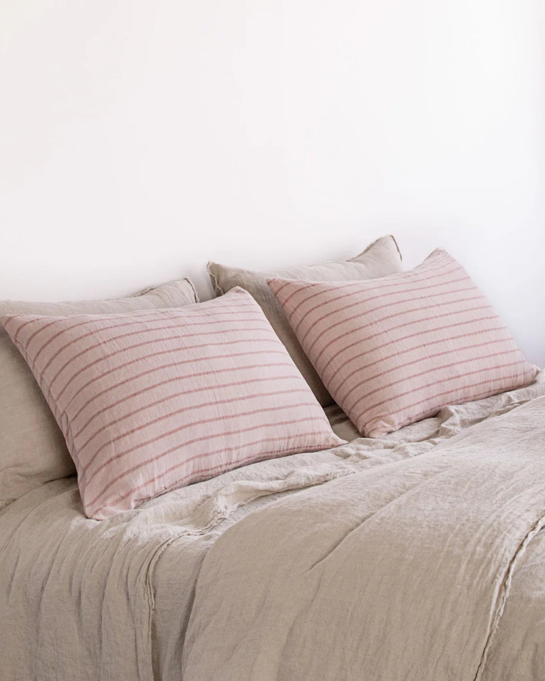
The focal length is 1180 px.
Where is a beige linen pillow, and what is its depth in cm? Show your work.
Position in the image: (326, 271)
Opposite edges: (216, 294), (400, 259)
Span in pixels = sqrt((400 - 216)^2 + (294 - 259)^2) = 187 px
Real span ≈ 49.4 cm
Depth = focal length * real span / span in pixels = 1180 * 49.4 / 187 = 311.7 cm
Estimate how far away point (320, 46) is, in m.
3.477
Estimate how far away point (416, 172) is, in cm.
382.7
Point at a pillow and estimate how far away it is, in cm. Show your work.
Position in the image: (404, 342)
Opposite edges: (291, 326), (535, 367)
Span in pixels = sqrt((535 - 291)^2 + (367 - 326)^2) = 247 px
Real span ≈ 61.7 cm
Depth = focal length * real span / span in pixels = 1180 * 61.7 / 247 = 294.8 cm
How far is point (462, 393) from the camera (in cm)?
294.9
